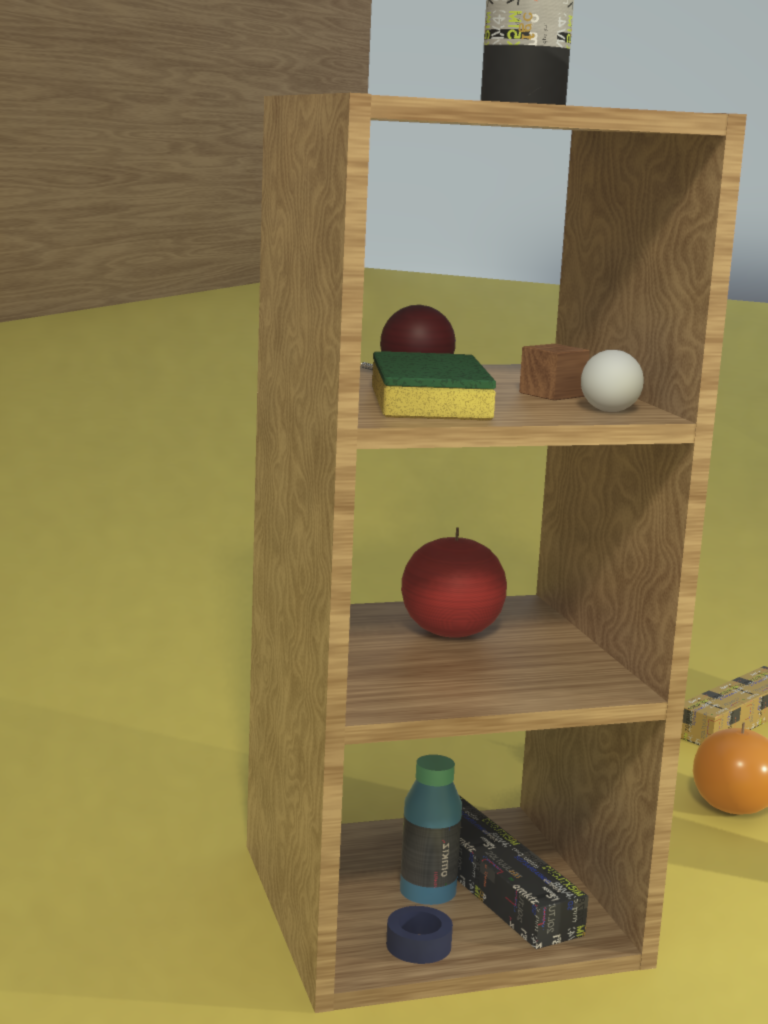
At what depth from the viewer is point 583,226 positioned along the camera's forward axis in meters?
1.136

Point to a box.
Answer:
[518,883]

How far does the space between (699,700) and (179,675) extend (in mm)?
567

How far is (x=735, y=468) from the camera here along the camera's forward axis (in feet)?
9.096

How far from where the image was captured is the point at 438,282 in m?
5.941

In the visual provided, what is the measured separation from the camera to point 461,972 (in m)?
1.042

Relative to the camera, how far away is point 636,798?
107.6 cm

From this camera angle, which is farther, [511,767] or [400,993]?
[511,767]

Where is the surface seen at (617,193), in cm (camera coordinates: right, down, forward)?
(17.4, -23.7, 107.7)

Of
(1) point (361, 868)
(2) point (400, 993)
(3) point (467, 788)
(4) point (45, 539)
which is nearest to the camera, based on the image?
(2) point (400, 993)

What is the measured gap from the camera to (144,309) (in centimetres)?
467.2

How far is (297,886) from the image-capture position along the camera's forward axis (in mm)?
1049

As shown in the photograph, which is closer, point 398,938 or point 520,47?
point 520,47

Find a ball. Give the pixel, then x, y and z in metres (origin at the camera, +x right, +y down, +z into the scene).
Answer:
(418, 331), at (0.025, -0.132, 1.055)

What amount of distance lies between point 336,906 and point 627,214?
53.8 cm

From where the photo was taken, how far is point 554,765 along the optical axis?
1224 millimetres

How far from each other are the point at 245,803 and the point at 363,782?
12.0 cm

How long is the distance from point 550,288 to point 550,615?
485.0cm

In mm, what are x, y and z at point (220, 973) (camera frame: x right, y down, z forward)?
(-119, 336, 1050)
